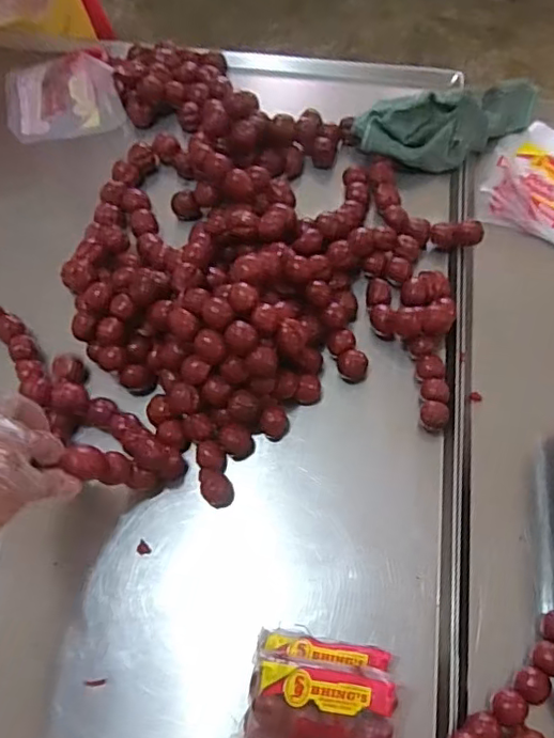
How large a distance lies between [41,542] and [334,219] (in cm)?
52.4

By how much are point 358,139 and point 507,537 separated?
29.31 inches

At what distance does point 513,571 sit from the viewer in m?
1.021

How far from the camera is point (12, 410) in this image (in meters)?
0.603

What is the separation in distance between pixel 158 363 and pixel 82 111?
0.475 metres

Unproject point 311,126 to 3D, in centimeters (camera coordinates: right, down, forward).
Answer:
(5.6, -33.6, 91.3)

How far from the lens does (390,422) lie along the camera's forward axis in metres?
0.726

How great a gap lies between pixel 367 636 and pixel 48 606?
35.8cm

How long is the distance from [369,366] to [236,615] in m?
0.339

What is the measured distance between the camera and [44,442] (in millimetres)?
601

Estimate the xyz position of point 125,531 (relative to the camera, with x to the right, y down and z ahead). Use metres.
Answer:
(-0.164, 0.181, 0.670)

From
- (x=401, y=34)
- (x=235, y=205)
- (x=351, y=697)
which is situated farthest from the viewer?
(x=401, y=34)

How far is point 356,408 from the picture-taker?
74.1 cm

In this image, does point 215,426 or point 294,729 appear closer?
point 294,729

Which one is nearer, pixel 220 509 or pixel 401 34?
pixel 220 509

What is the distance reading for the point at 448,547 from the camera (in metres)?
0.620

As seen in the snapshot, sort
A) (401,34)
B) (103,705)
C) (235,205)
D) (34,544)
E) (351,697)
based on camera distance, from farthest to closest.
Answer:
(401,34), (235,205), (34,544), (103,705), (351,697)

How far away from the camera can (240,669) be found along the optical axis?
2.083 ft

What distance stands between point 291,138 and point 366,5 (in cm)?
195.9

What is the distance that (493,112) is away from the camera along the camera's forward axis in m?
0.914

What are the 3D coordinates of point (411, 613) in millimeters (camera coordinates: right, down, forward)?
(142, 260, 598)

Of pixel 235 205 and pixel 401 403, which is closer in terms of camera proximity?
pixel 401 403

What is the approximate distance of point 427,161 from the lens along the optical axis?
0.901 metres
